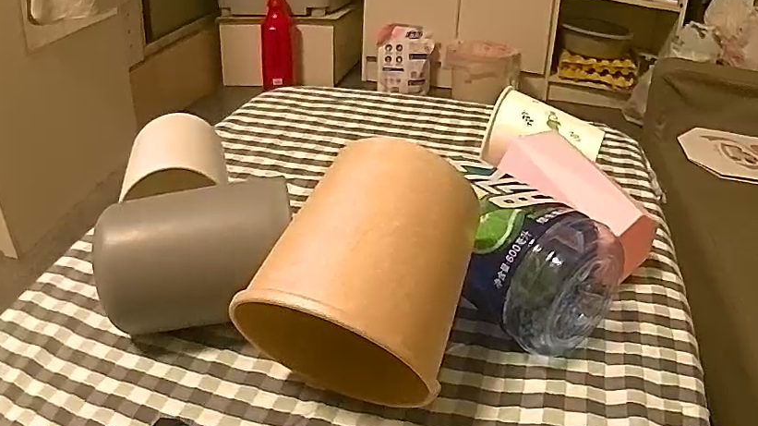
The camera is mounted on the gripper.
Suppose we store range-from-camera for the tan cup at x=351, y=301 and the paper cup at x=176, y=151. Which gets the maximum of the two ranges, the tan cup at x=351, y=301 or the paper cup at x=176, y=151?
the paper cup
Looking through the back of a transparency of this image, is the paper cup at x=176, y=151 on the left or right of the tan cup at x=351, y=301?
right
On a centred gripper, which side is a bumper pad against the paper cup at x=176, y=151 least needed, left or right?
right
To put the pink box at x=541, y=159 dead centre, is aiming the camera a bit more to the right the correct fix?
yes
